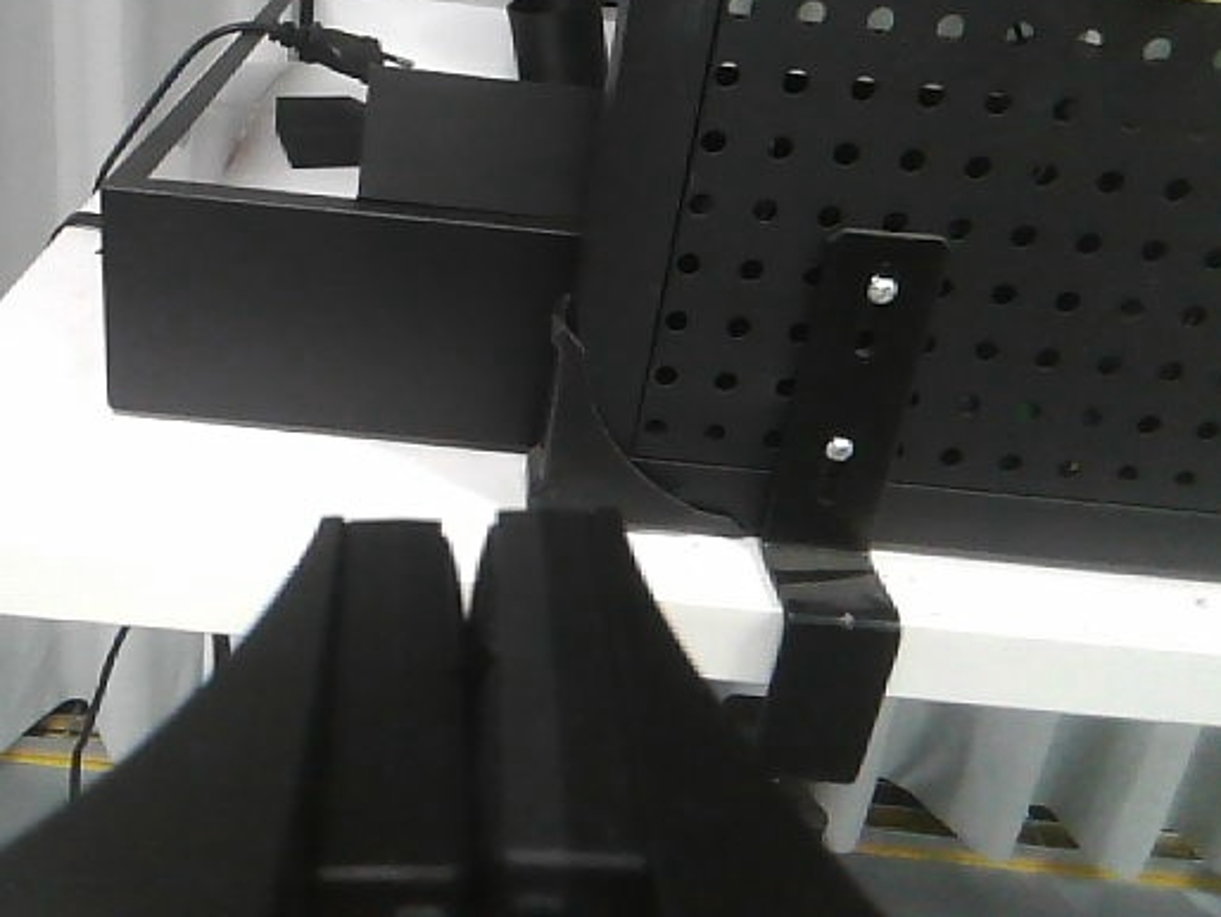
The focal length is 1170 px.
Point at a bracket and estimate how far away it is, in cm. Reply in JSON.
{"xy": [882, 276], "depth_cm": 28.4}
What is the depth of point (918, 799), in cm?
132.8
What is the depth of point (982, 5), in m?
0.261
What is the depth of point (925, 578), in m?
0.316
